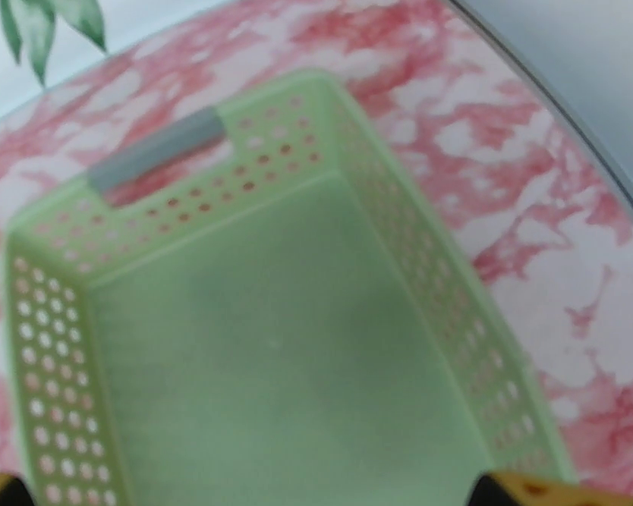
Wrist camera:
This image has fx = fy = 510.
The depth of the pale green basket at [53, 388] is 23.3 cm.
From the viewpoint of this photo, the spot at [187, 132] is 25.7 cm away.
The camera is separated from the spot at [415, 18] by 38.9 cm.
